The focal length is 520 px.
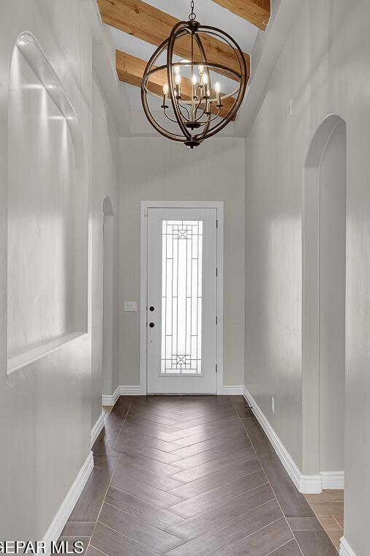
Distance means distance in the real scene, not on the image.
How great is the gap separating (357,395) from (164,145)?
15.4 feet

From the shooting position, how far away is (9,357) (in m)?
2.20

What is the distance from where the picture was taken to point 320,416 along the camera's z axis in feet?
10.9

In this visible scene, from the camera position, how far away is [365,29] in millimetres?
2223

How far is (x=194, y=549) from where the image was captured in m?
2.61

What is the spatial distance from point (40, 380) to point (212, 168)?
4.47 metres

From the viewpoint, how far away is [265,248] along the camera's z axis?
4877 millimetres

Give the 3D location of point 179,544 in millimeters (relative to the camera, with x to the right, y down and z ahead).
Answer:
(-28, 1375, 2656)

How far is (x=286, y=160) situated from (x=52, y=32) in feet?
6.37

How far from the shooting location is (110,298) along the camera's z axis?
228 inches

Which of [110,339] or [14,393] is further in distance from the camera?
[110,339]

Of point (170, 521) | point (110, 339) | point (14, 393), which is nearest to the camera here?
point (14, 393)

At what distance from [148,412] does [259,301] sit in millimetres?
1651

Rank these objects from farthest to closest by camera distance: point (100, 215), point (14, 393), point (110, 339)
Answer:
point (110, 339) > point (100, 215) > point (14, 393)

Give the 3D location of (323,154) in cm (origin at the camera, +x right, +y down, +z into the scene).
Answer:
(86, -77, 323)

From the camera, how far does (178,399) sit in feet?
20.0

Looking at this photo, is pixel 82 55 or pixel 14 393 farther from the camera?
pixel 82 55

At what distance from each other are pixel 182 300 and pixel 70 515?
11.6 ft

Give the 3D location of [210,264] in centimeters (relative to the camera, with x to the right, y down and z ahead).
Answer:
(31, -17, 633)

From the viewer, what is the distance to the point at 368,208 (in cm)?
219

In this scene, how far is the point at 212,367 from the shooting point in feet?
20.7

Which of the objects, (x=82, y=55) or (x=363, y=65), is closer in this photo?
(x=363, y=65)

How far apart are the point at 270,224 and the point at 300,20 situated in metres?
1.69
